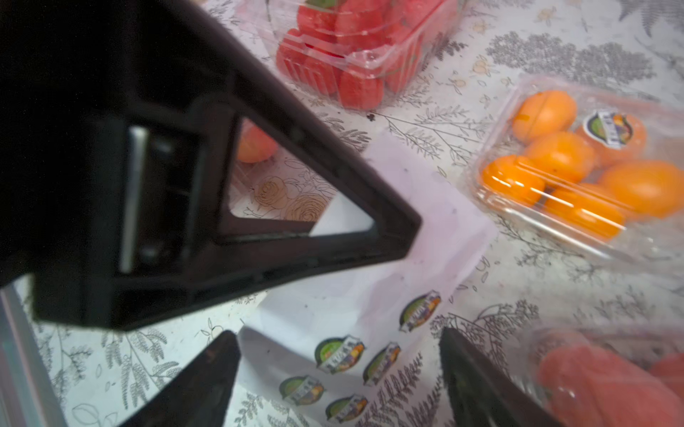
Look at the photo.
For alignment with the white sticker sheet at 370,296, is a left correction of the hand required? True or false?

false

